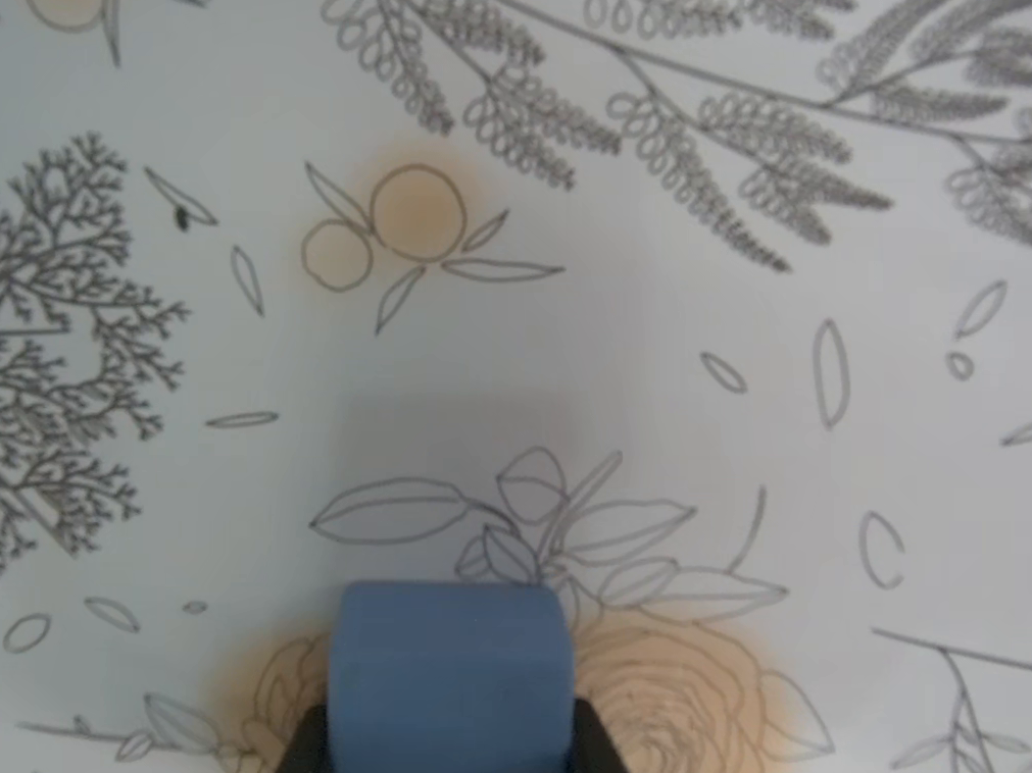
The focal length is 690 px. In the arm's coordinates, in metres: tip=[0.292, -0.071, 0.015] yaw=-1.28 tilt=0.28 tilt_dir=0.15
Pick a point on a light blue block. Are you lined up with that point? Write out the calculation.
Light blue block: at (449, 743)
Going straight down, the gripper lands at: (436, 736)
Error right in the picture ≈ 0.001 m
Error up in the picture ≈ 0.010 m
Picture right, in the arm's axes = (cos(yaw), sin(yaw)) = (cos(-1.28), sin(-1.28)) = (0.287, -0.958)
Picture up, in the arm's axes = (-sin(yaw), cos(yaw)) = (0.958, 0.287)
Move = error right × picture right + error up × picture up = 0.001 × (0.287, -0.958) + 0.010 × (0.958, 0.287) = (0.010, 0.002) m
New position = tip + move = (0.292, -0.071) + (0.010, 0.002) = (0.302, -0.069) m
Length of the move = √(0.010² + 0.002²) = 0.010 m
Lined up (within 0.02 m)? 0.010 < 0.02, so yes
